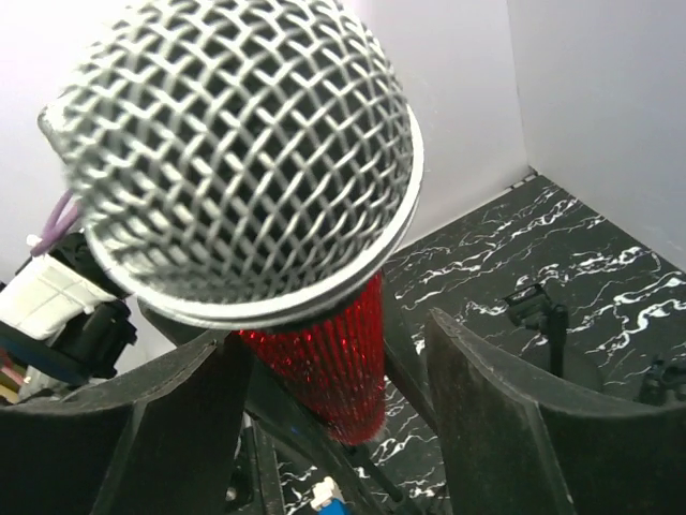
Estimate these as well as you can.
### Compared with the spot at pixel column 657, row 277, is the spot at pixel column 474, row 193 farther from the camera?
Yes

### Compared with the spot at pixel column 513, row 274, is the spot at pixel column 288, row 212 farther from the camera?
No

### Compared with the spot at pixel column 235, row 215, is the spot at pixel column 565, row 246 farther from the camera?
Yes

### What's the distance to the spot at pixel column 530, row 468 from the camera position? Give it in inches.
2.6

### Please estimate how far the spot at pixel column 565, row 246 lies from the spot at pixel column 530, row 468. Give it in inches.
30.6

